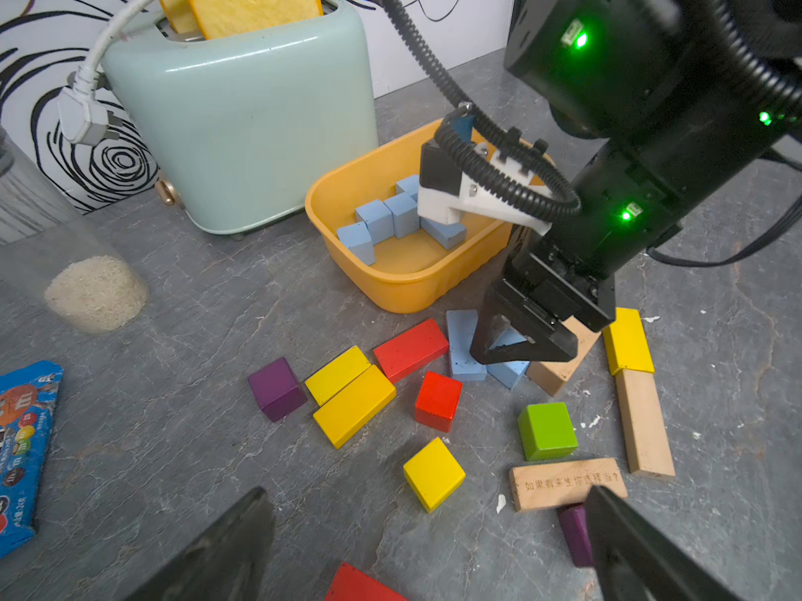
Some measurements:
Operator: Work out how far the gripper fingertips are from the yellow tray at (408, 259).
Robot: About 28 cm.
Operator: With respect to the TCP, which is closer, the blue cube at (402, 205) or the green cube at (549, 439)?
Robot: The green cube.
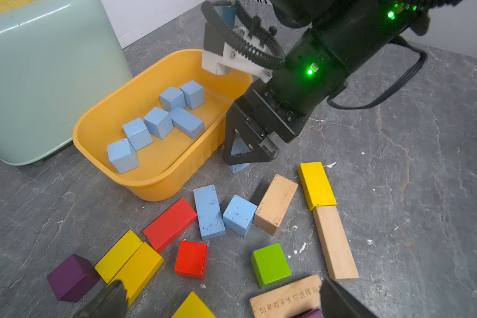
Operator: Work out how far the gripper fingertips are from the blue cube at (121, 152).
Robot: About 25 cm.
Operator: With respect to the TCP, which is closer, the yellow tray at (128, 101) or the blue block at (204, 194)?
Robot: The blue block.
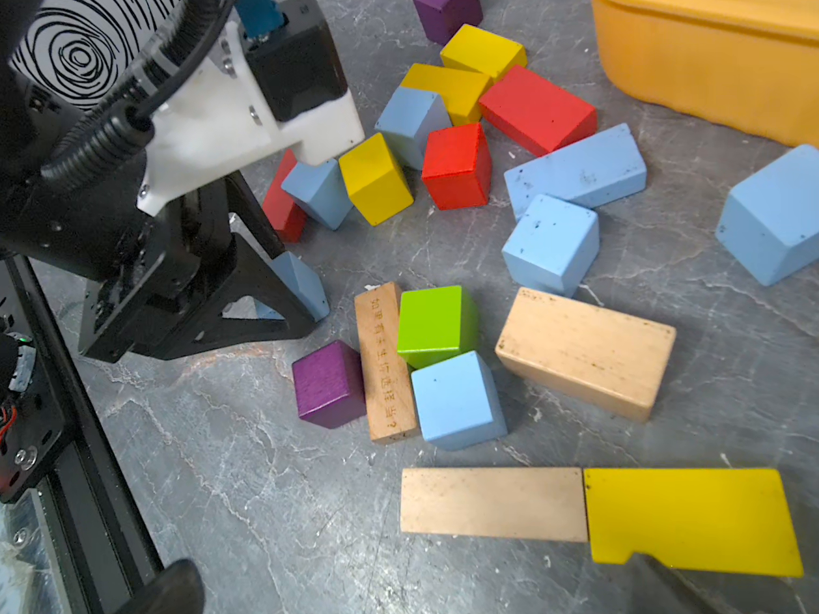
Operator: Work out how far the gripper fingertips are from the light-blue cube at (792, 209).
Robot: About 17 cm.
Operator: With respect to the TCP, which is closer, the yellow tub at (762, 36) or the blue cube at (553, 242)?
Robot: The blue cube.
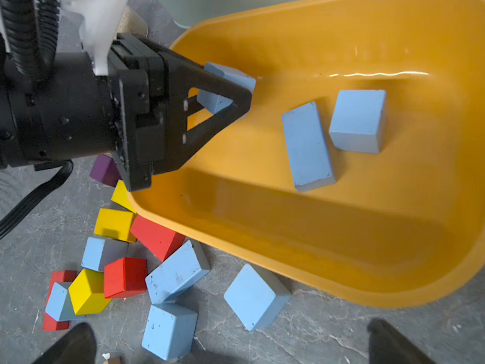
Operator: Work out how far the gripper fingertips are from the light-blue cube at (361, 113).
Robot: About 15 cm.
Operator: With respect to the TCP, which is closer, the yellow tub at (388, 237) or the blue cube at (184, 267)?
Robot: The yellow tub.
